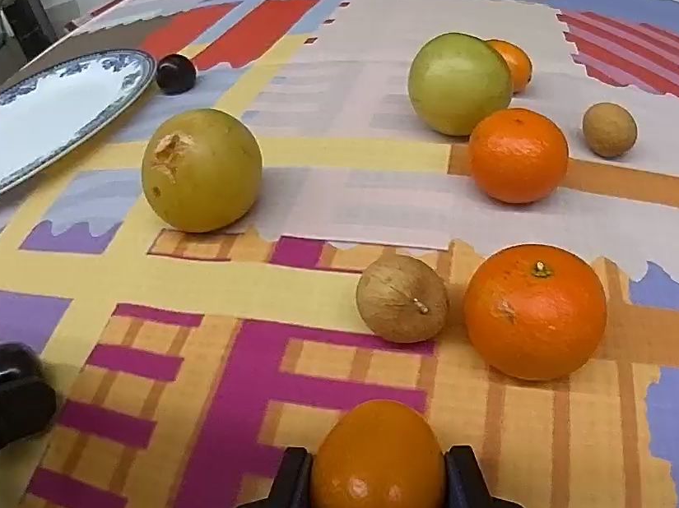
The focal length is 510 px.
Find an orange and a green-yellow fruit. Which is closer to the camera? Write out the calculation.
Orange: at (536, 306), depth ≈ 12.7 cm
Green-yellow fruit: at (202, 165), depth ≈ 16.5 cm
Comparison: 12.7 < 16.5
Closer to the camera: orange
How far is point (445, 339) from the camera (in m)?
0.16
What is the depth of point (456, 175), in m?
0.21
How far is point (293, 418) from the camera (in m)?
0.14
